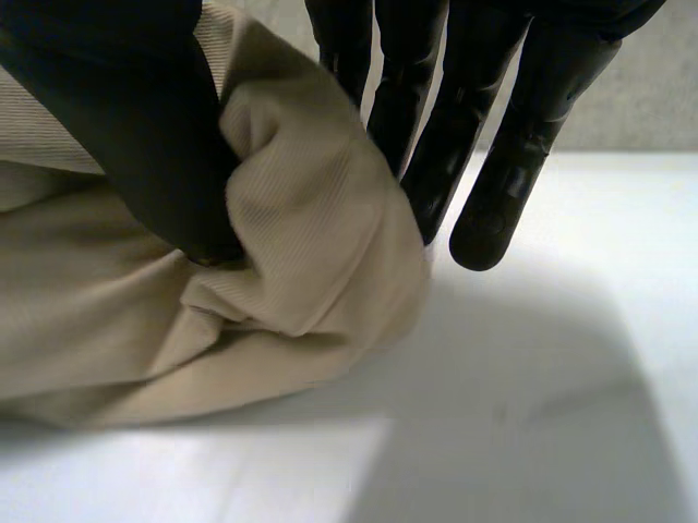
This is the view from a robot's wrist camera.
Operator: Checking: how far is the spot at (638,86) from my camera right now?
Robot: 48.9 centimetres
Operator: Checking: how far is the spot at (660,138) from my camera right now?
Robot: 49.8 centimetres
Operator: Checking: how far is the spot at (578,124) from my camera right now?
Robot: 52.6 centimetres
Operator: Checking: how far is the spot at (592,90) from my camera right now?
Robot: 50.8 centimetres
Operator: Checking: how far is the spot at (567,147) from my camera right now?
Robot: 53.8 centimetres
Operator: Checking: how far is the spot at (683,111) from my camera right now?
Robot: 48.1 centimetres
